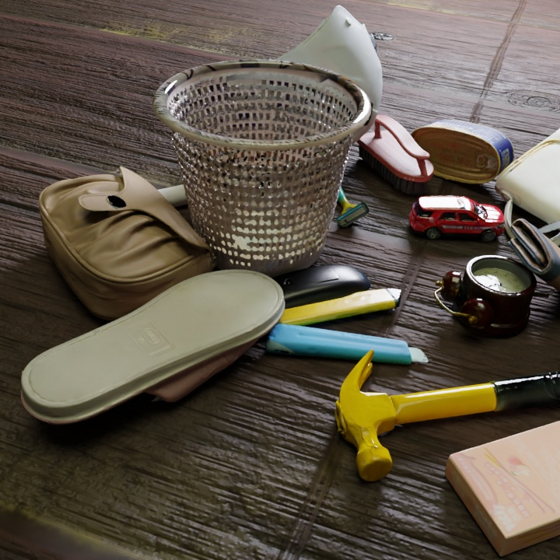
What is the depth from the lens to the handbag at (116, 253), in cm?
77.5
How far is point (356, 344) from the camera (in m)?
0.703
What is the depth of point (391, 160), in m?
0.971
